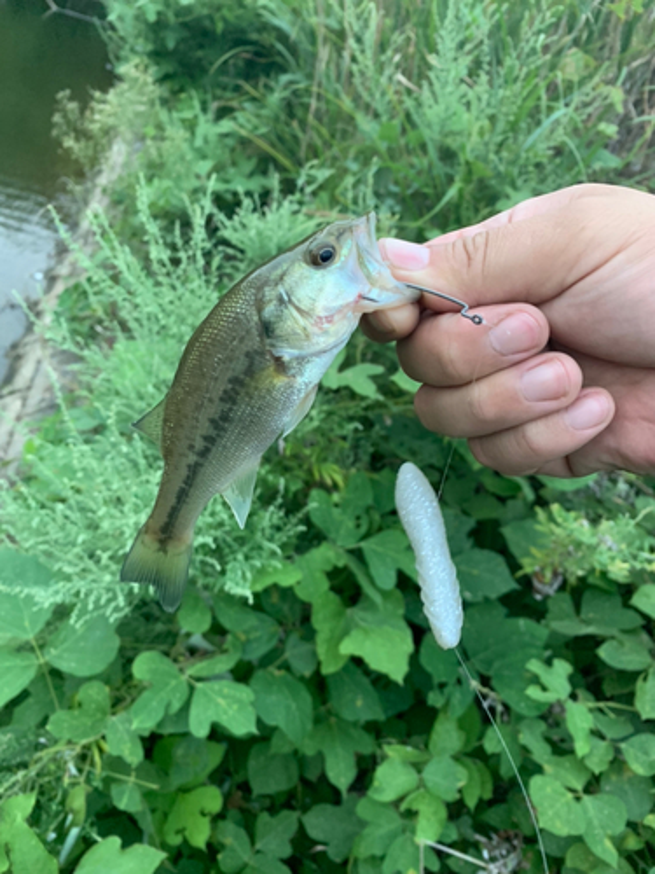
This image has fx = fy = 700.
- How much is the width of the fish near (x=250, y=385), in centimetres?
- approximately 4.0 centimetres
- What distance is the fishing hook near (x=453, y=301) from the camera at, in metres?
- approximately 0.222 metres
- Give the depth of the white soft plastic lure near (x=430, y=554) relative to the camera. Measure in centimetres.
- approximately 22.0 centimetres
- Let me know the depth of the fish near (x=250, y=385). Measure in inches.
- approximately 8.0 inches
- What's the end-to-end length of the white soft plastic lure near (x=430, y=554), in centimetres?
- approximately 6.0 centimetres
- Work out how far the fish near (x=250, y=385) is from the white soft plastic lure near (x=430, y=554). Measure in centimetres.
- approximately 7.7 centimetres
